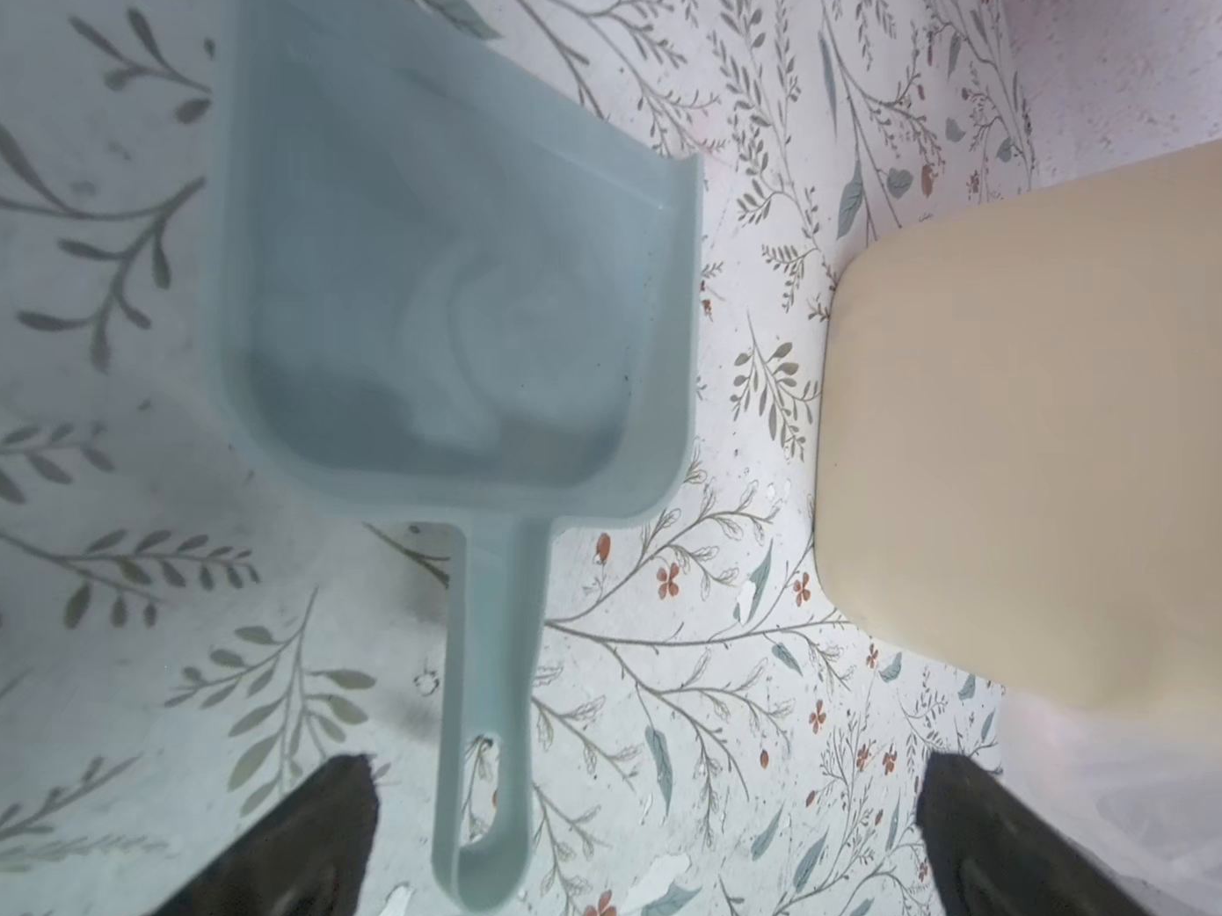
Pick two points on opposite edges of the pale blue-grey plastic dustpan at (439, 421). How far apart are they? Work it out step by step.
Actual size ≈ 13.2 cm
Opposite edges: (224, 410), (691, 436)
Size in pixels = sqrt((691 - 224)^2 + (436 - 410)^2) = 468 px
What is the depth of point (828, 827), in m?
0.29
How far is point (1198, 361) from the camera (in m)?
0.17
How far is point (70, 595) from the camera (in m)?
0.11
